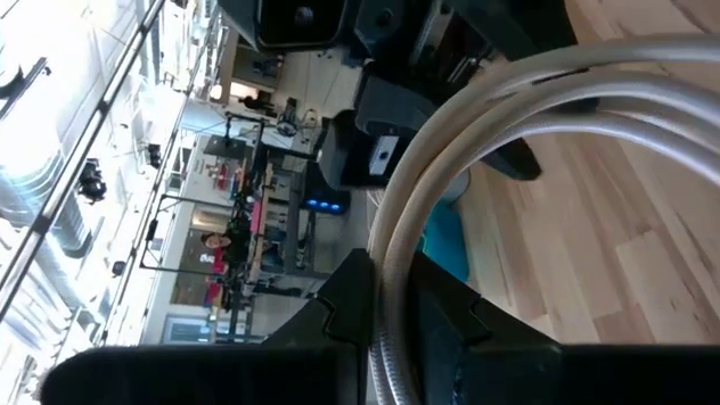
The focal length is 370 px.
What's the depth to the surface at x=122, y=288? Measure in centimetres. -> 397.4 cm
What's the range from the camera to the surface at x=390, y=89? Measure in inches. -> 6.1 in
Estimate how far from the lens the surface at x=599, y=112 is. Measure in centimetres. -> 10.0 cm
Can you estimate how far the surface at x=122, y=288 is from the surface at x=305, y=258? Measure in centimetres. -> 205.4 cm
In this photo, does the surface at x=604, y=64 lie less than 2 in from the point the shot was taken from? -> No
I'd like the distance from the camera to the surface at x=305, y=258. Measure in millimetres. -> 3851 mm
